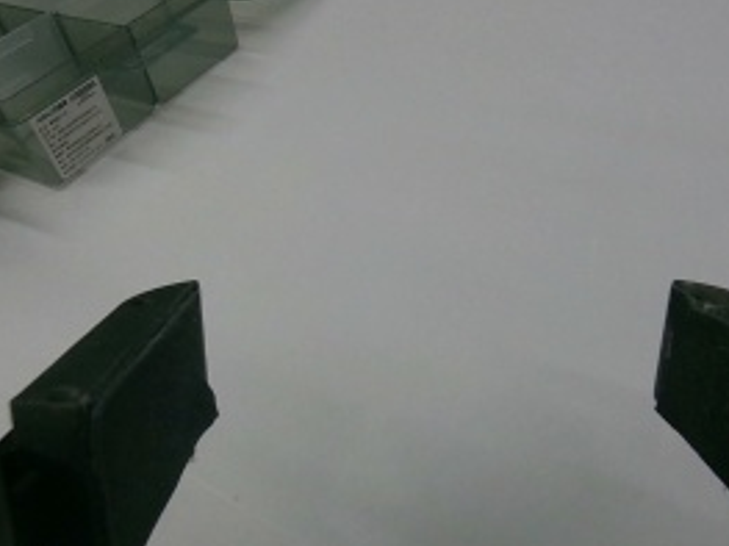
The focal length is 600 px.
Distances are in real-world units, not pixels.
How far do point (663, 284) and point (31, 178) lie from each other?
0.247 m

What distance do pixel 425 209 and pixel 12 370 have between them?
0.145 meters

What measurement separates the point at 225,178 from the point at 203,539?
142mm

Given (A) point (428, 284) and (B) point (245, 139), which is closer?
(A) point (428, 284)

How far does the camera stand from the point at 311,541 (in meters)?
0.143

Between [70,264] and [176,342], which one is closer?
[176,342]

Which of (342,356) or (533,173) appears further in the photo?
(533,173)

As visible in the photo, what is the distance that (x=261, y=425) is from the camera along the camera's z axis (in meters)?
0.166

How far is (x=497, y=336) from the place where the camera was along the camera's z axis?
0.177 m

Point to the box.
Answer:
(73, 56)

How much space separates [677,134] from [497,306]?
0.114 metres

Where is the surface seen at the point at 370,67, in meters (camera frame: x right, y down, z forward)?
(0.003, -0.098, 0.289)

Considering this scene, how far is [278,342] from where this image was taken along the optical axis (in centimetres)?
18.5

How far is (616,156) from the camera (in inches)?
8.89

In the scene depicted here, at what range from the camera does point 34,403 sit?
0.210 ft

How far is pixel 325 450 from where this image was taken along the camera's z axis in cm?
15.9

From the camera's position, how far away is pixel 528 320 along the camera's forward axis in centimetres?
18.0

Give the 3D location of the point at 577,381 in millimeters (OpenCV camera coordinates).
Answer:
(59, 30, 164)
